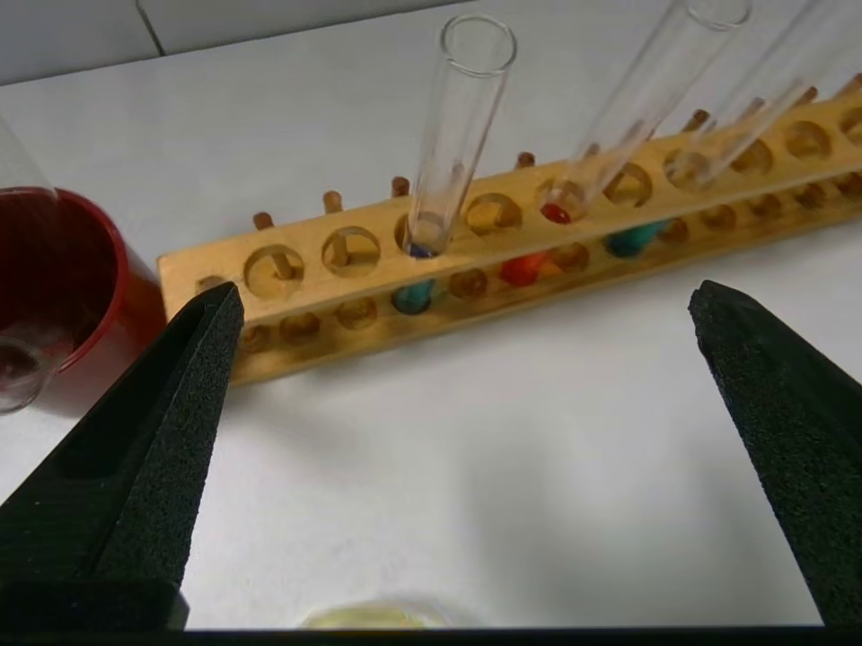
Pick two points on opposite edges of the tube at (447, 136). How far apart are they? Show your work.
Actual size ≈ 1.7 cm
Edge pixels: (423, 132), (484, 143)
Size in pixels = √((484 - 423)² + (143 - 132)²) = 62 px
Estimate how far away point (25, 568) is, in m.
0.06
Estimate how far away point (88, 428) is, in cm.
8.0
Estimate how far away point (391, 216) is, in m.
0.23
